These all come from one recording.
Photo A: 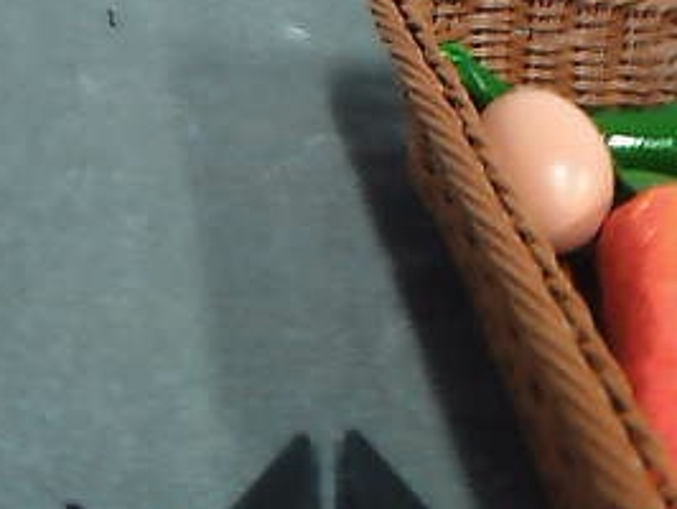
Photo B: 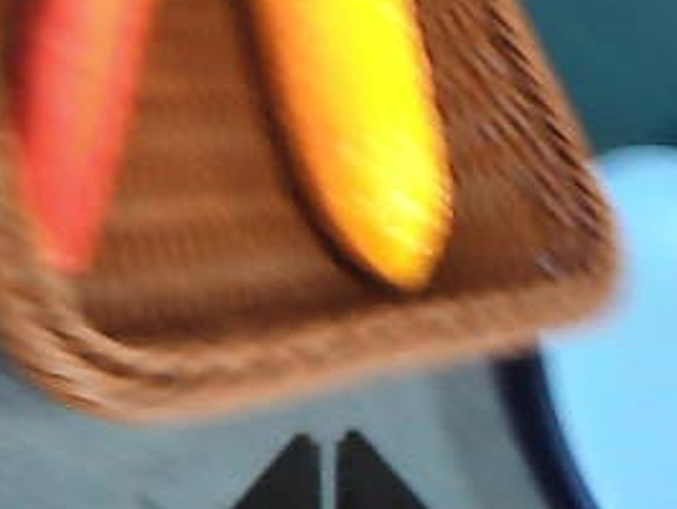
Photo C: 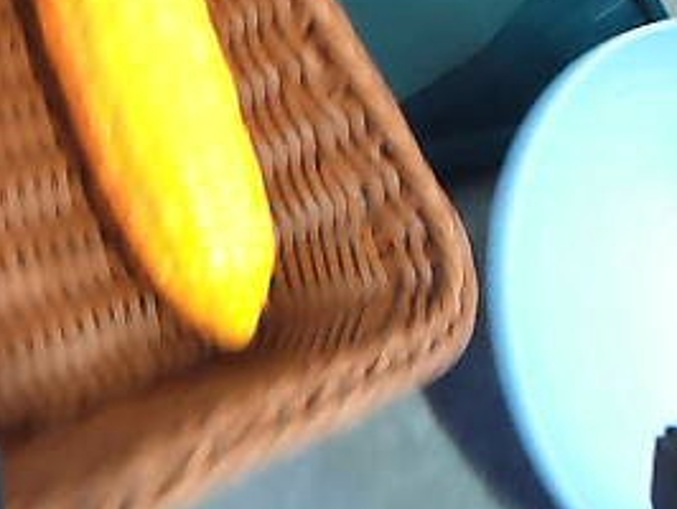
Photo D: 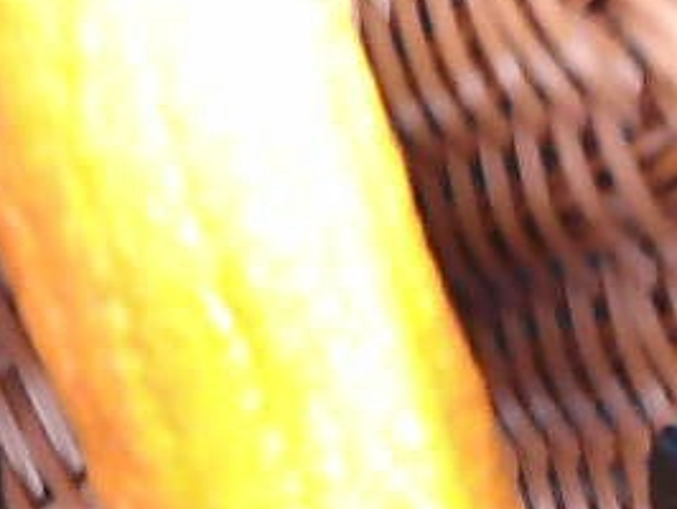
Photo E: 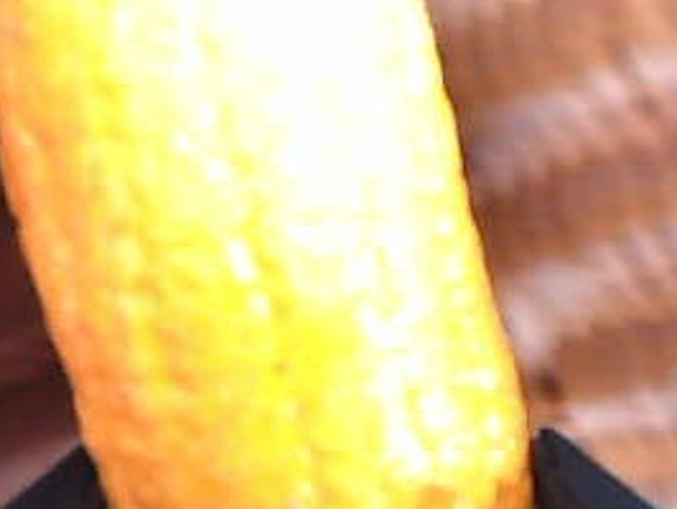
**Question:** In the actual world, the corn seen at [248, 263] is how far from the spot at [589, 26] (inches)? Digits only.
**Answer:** 2.3

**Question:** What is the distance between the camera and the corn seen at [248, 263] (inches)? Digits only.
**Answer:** 3.7

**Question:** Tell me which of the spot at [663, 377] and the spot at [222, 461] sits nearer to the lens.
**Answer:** spot at [222, 461]

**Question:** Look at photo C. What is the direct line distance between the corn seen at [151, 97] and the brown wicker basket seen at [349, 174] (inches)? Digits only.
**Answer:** 2.5

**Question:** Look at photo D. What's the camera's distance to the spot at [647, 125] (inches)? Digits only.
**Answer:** 5.1

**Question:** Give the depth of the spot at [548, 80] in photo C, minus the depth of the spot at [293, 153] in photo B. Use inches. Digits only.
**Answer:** 5.0

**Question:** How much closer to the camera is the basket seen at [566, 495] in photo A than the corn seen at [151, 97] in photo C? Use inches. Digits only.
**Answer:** 1.7

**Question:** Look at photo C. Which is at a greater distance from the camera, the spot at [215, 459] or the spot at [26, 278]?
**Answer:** spot at [26, 278]

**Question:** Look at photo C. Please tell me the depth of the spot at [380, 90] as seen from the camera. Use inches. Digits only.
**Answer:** 13.4

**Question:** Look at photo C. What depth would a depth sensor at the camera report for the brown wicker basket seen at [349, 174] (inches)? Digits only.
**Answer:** 13.4

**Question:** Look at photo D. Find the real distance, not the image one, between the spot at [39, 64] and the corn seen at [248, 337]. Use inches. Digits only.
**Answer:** 1.3

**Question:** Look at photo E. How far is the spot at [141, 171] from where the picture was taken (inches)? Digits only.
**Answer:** 3.7

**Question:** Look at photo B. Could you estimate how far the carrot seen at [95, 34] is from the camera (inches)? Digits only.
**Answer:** 12.2

